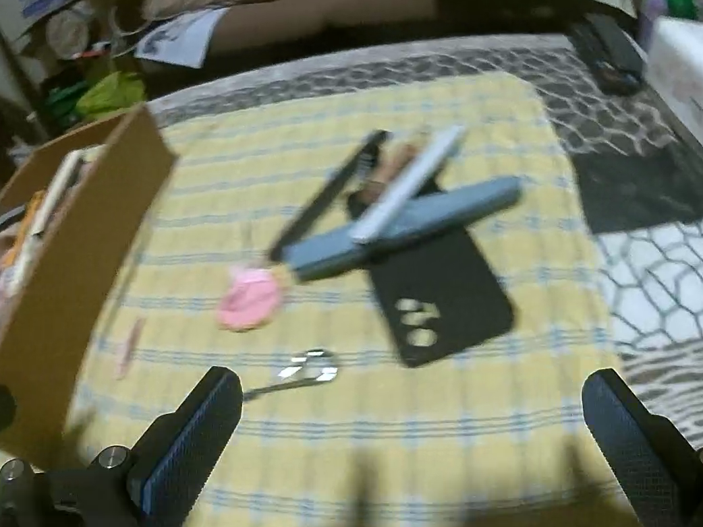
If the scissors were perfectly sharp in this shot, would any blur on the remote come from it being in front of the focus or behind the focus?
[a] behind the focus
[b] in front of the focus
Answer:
[a]
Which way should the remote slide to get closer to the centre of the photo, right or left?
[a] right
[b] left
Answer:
[b]
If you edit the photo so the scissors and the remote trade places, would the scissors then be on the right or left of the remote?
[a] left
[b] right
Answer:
[b]
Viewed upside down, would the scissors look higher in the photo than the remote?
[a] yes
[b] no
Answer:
[a]
